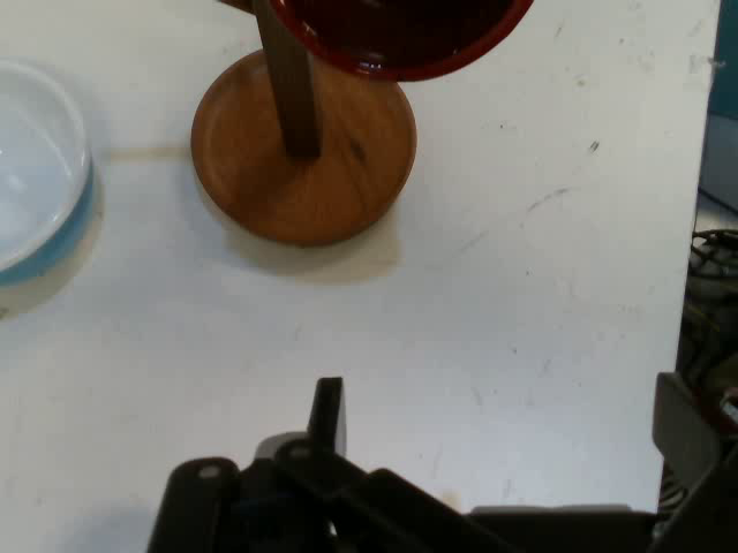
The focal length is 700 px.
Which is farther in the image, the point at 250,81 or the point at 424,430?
the point at 250,81

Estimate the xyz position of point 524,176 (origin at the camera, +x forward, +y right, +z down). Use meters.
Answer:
(0.464, 0.102, -0.066)

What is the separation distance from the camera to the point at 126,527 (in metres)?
0.395

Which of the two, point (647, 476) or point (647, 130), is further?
point (647, 130)

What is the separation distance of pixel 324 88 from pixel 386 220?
110mm

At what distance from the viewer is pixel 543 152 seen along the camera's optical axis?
1.544ft

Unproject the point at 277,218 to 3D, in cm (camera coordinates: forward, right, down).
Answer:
(45.3, -6.0, -3.7)

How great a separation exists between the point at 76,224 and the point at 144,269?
0.051 meters

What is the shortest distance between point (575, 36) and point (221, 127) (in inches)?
10.24

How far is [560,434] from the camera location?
1.334 feet

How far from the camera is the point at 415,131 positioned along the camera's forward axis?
0.471m

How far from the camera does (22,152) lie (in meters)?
0.455

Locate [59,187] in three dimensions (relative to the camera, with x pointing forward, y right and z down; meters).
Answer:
(0.447, -0.197, -0.056)

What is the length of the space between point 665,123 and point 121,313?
380mm

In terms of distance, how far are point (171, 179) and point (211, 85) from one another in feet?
0.235

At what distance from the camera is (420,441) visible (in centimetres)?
40.7

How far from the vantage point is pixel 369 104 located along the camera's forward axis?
48.2 centimetres

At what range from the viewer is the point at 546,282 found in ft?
1.437

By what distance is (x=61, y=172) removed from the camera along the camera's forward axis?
0.447 meters

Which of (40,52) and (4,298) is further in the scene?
(40,52)

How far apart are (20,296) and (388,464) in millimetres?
253
